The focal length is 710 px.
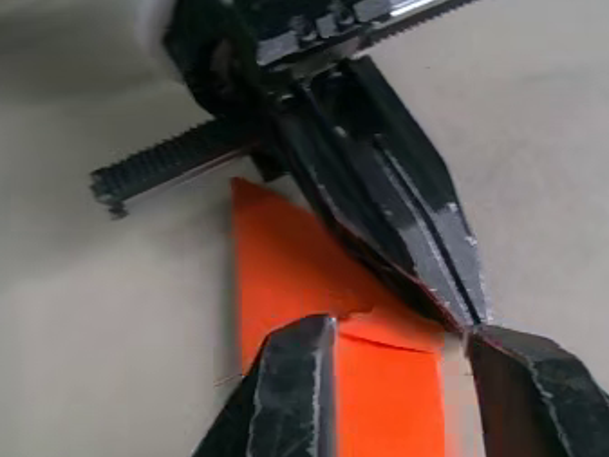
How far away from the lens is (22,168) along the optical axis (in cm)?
23.0

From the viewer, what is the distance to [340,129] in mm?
166

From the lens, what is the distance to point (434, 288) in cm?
15.4

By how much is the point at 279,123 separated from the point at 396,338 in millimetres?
57

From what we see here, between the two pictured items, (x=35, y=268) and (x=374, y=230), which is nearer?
(x=374, y=230)

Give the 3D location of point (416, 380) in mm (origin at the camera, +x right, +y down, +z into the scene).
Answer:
(26, 34, 158)

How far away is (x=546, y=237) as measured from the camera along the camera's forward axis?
0.177 meters

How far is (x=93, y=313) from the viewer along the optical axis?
0.619 ft

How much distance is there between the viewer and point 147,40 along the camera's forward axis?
0.592 ft

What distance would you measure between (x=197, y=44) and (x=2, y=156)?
0.326ft

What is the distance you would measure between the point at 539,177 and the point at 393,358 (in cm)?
6.8

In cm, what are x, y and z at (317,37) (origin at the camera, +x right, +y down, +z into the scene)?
(0.3, -4.1, 15.4)

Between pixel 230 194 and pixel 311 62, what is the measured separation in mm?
58

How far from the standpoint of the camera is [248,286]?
0.180 m

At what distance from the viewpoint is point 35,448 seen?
0.546 ft

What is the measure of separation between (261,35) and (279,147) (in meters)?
0.029

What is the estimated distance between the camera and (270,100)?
0.165 m

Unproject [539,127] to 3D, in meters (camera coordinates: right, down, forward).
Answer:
(0.068, -0.029, 0.202)

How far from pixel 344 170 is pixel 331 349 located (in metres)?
0.077
